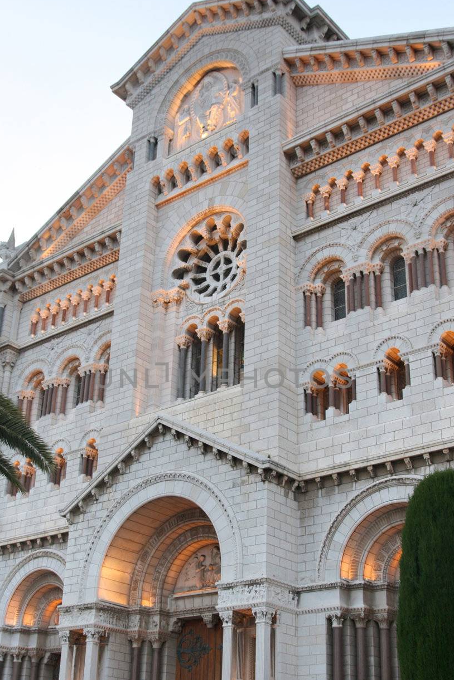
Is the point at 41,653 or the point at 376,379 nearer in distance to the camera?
the point at 376,379

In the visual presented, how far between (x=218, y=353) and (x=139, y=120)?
10.5m

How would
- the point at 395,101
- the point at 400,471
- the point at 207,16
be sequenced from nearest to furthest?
the point at 400,471 → the point at 395,101 → the point at 207,16

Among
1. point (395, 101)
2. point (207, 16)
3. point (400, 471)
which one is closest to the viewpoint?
point (400, 471)

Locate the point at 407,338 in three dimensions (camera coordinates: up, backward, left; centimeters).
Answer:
(3, -2369, -456)

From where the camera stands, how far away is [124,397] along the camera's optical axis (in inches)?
1124

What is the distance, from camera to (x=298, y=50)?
1172 inches

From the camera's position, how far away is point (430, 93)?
25.8 metres

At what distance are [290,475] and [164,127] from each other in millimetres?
15245

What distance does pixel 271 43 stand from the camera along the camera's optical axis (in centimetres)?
3074

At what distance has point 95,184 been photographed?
3522 cm

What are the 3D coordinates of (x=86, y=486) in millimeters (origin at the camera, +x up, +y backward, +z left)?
(-4085, -25887, 3907)

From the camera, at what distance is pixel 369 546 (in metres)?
22.4

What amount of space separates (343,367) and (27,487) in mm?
12719

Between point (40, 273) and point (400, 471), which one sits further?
point (40, 273)

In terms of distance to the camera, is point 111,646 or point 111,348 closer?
point 111,646

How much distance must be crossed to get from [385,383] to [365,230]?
15.8 feet

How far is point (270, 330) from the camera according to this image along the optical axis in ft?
84.5

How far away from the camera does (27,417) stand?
33343 millimetres

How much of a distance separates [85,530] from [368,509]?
8.19 meters

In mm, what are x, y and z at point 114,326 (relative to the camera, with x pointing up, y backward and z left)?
(449, -30282, 3638)

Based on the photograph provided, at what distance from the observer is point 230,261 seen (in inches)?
1165

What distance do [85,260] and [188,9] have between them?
9526 millimetres
